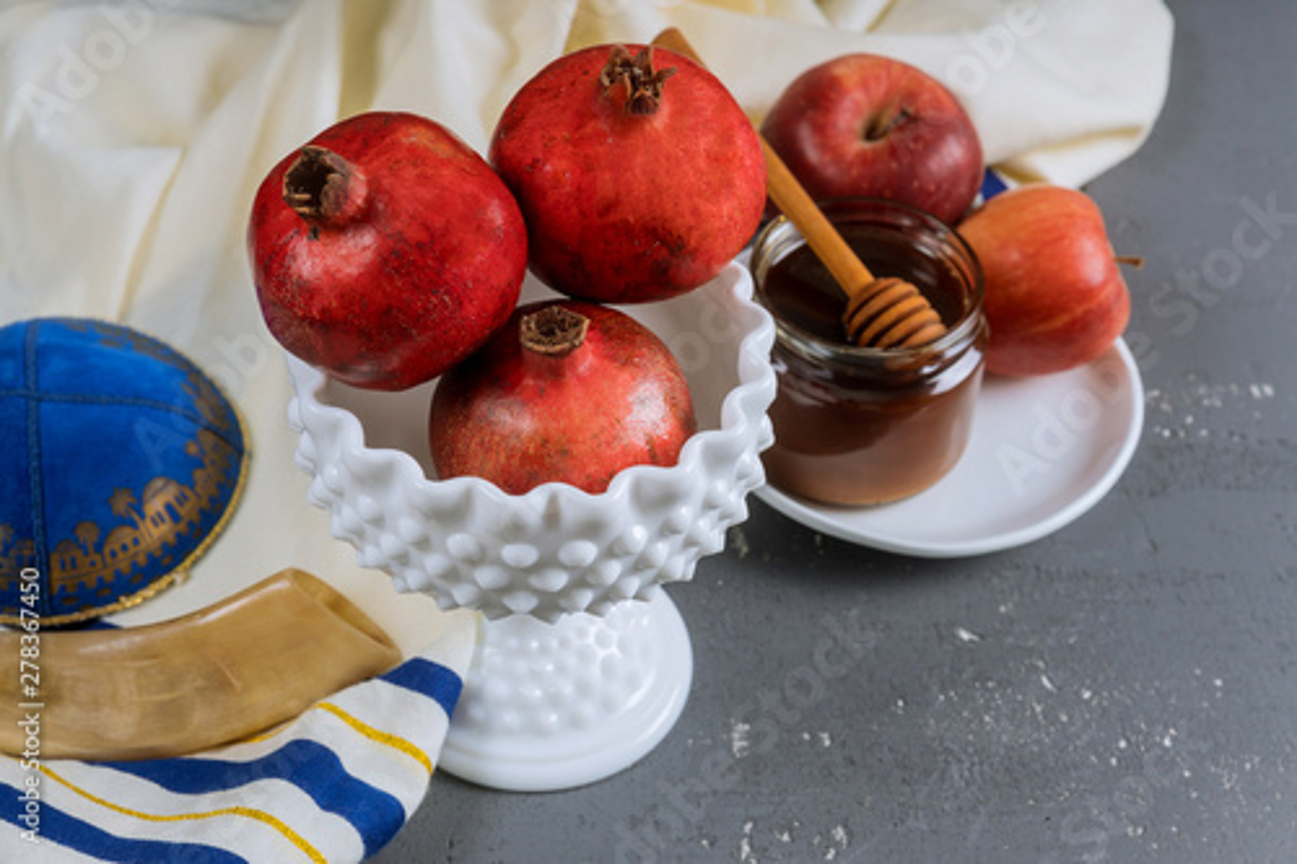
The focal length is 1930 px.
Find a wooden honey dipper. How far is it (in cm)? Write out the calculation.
Pixel: (859, 286)
Endpoints: (662, 32), (914, 346)
Apparent size = sqrt((914 - 662)^2 + (346 - 32)^2) = 403 px
Physical size ≈ 14.1 cm
Distance = focal length * physical size / apparent size = 1930 * 14.1 / 403 = 67.5 cm
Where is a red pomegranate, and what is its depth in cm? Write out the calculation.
Pixel: (385, 250)
Endpoints: (252, 268), (525, 232)
Apparent size = sqrt((525 - 252)^2 + (268 - 232)^2) = 275 px
Physical size ≈ 7.7 cm
Distance = focal length * physical size / apparent size = 1930 * 7.7 / 275 = 54.0 cm
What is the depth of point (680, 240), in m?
0.565
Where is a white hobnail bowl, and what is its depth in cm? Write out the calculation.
Pixel: (548, 517)
Endpoints: (335, 528), (771, 434)
Apparent size = sqrt((771 - 335)^2 + (528 - 434)^2) = 446 px
Physical size ≈ 12.9 cm
Distance = focal length * physical size / apparent size = 1930 * 12.9 / 446 = 55.8 cm
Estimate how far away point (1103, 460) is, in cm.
73.5
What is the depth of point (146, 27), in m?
0.818
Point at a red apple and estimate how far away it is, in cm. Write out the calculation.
Pixel: (878, 136)
Endpoints: (774, 105), (981, 169)
Apparent size = sqrt((981 - 774)^2 + (169 - 105)^2) = 217 px
Physical size ≈ 8.9 cm
Distance = focal length * physical size / apparent size = 1930 * 8.9 / 217 = 79.2 cm
